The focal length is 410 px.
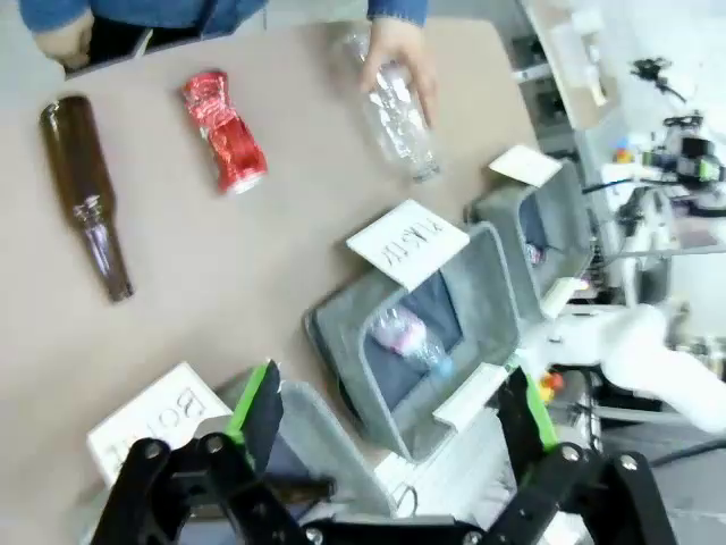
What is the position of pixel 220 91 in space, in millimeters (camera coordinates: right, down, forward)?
(-143, -188, 369)

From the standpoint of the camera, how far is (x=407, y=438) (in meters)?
0.528

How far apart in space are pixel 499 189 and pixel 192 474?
2.257 feet

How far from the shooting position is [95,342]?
33.0 cm

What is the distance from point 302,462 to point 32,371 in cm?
31.9

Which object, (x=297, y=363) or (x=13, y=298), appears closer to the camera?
(x=13, y=298)

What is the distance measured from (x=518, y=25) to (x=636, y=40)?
0.969 m

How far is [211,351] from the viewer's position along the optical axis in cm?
40.5

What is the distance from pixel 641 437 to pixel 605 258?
6.050ft

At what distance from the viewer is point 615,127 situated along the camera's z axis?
1.890 m

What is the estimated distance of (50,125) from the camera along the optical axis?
26.3cm

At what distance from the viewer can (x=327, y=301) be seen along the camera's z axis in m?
0.498

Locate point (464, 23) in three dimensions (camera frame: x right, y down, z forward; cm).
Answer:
(20.7, -52.1, 71.2)

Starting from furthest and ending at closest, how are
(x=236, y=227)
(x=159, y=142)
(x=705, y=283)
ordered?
(x=705, y=283), (x=236, y=227), (x=159, y=142)

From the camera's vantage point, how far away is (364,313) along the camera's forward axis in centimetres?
42.1

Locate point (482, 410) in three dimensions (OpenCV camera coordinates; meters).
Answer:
(0.291, 0.320, 0.938)

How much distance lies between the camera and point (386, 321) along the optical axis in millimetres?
502

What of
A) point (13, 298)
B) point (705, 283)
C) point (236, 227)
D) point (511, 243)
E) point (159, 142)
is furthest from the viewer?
point (705, 283)

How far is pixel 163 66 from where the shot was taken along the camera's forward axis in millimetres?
366

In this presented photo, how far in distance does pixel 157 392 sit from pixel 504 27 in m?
3.200

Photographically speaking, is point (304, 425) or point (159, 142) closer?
point (159, 142)

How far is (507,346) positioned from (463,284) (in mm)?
125

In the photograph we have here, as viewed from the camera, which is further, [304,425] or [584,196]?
[584,196]
